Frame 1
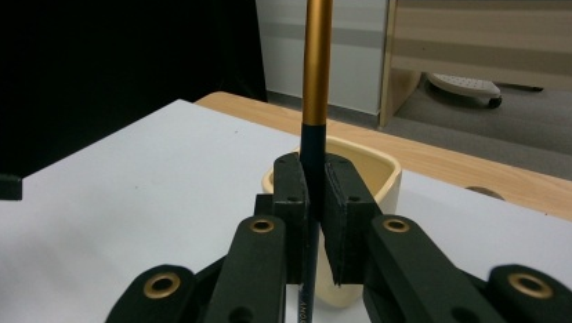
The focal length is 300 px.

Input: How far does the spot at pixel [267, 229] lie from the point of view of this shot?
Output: 6.9cm
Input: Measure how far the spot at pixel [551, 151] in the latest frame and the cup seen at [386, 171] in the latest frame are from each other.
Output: 153.2cm
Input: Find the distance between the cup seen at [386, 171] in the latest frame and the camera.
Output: 22.4cm
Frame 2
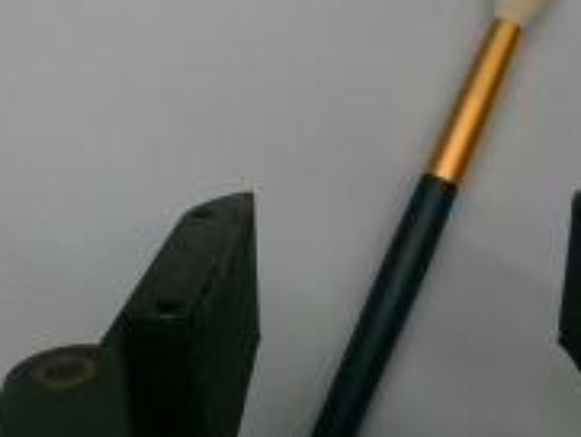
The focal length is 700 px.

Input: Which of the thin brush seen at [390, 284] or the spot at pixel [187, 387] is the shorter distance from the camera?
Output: the spot at pixel [187, 387]
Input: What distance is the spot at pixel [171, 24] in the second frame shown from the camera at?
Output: 14.0cm
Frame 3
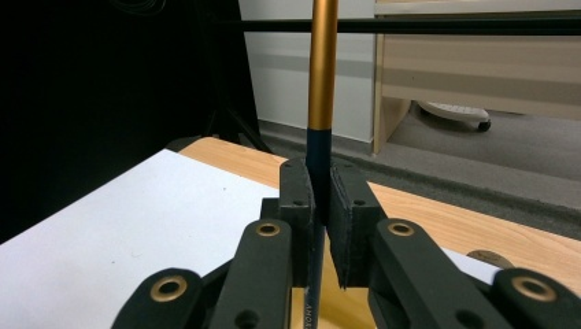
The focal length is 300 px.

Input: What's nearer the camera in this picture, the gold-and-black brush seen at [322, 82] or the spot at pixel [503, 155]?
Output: the gold-and-black brush seen at [322, 82]
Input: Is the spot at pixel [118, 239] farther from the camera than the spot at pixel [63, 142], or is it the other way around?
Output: the spot at pixel [63, 142]
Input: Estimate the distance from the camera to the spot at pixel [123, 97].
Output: 106.8cm
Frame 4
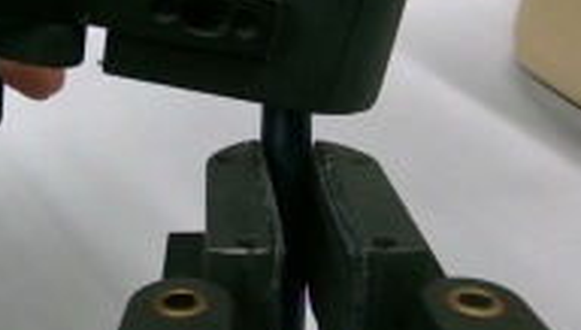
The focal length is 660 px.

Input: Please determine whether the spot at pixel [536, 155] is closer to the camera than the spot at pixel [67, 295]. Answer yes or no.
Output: no
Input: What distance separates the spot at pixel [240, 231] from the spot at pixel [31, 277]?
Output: 15.8cm
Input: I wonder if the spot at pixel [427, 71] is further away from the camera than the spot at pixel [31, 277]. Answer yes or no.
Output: yes
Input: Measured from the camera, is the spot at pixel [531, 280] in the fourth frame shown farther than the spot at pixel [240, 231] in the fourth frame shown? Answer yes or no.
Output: yes
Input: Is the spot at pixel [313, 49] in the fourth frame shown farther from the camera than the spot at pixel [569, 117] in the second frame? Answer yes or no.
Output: no
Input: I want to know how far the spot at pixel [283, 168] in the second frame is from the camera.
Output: 13.3cm
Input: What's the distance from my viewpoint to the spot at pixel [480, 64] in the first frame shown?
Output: 117.7cm
